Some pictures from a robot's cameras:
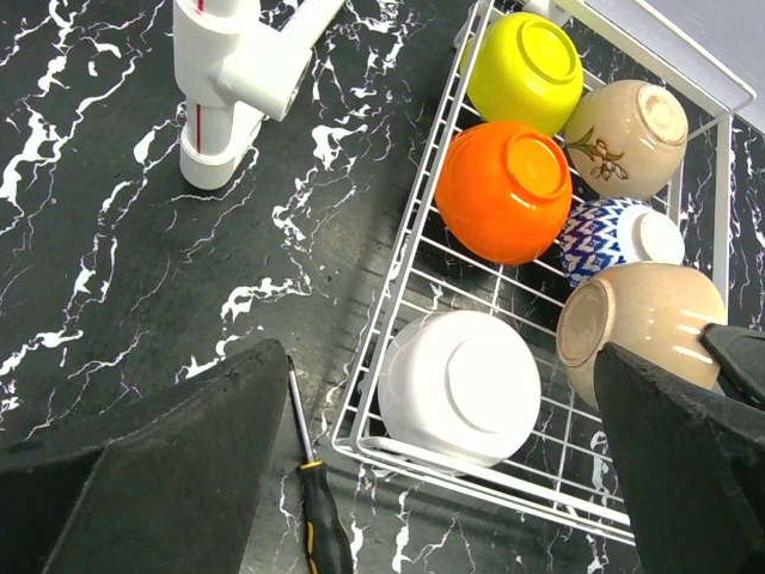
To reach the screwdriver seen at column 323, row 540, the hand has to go left.
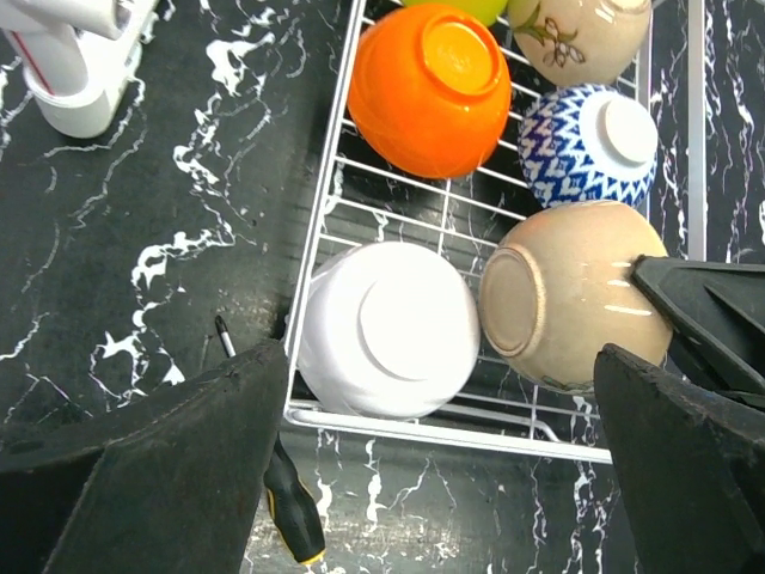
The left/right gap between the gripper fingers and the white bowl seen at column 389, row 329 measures 2.7cm to the left.
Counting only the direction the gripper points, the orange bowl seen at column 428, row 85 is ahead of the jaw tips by 20.3cm.
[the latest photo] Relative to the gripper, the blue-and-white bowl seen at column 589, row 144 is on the right.
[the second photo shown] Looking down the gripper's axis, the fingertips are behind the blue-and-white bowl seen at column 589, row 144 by 22.0cm.
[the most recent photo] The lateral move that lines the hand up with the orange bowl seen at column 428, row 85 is 0.9cm to the left.
